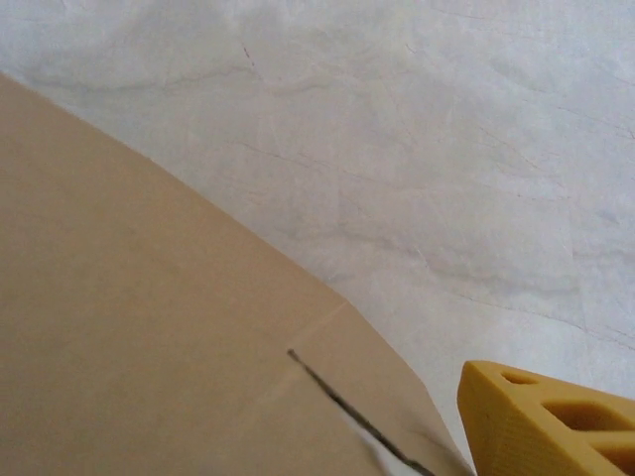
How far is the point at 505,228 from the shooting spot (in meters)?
0.252

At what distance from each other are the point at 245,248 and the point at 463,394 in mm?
174

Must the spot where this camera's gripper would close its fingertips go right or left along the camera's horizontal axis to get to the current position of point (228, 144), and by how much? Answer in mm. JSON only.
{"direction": "left", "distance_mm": 62}

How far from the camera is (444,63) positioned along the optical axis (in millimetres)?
281

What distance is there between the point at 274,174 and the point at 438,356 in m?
0.161

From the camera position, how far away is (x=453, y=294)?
246 mm

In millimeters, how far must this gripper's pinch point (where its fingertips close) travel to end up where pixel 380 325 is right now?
160

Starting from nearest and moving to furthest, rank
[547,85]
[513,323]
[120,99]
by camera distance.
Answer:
[513,323] < [547,85] < [120,99]

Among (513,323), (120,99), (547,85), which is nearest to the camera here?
(513,323)

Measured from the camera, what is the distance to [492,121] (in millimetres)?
269

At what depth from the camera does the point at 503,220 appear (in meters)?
0.254

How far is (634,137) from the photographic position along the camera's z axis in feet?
0.848

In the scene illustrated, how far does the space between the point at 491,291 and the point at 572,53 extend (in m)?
0.183

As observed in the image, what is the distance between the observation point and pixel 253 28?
0.300 meters

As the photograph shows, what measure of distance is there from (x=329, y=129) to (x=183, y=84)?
119 millimetres

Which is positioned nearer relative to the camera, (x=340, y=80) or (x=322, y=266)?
(x=322, y=266)

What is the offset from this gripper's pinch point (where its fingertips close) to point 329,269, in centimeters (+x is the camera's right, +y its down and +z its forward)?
(1.0, -1.5, 16.3)

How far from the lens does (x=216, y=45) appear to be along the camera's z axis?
0.981ft

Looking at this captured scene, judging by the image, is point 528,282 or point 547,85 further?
point 547,85

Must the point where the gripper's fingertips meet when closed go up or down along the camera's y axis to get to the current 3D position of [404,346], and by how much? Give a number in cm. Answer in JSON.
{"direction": "down", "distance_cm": 3.2}

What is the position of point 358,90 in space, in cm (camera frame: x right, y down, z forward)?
(3.3, -10.8, 28.1)

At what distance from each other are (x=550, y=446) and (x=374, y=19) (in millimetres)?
307

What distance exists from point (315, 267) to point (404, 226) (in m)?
0.065

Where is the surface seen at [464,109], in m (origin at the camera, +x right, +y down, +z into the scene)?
(0.107, -0.091, 0.272)

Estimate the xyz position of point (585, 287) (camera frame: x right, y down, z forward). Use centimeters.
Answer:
(17.0, 3.0, 24.1)

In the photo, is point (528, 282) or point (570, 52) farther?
point (570, 52)

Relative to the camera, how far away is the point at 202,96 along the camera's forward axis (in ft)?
0.953
